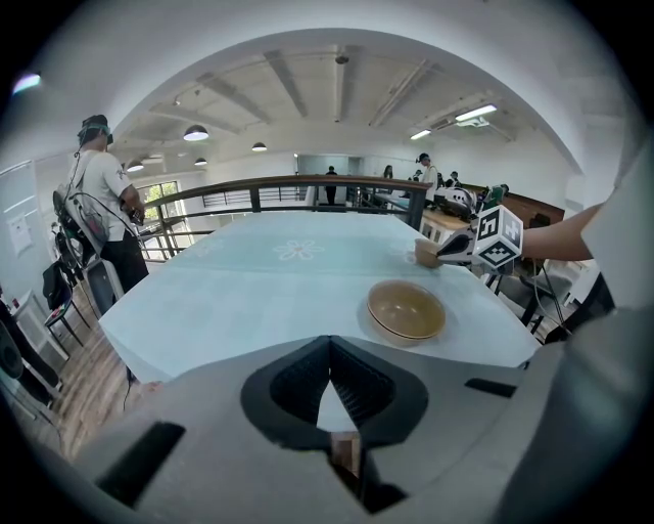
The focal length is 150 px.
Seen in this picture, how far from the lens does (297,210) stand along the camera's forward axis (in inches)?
45.31

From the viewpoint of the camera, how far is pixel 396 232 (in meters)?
0.659

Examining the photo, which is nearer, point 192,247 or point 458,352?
point 458,352

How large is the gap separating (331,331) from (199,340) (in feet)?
0.709

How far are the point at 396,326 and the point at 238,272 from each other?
0.372 meters

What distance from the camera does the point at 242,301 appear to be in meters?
0.277

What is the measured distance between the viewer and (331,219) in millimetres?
825

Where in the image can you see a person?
(102, 194)

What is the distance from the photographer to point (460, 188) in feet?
3.706

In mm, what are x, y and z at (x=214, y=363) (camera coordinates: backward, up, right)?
(-162, -147, -157)

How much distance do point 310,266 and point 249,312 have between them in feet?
0.619

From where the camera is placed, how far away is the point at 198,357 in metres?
0.164

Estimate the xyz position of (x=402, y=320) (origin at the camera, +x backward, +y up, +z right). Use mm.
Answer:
(-228, -101, 124)

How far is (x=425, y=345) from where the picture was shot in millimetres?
194

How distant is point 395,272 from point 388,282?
0.143 metres

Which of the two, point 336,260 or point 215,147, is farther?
point 215,147

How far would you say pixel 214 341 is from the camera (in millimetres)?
194

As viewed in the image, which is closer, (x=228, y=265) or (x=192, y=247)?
(x=228, y=265)
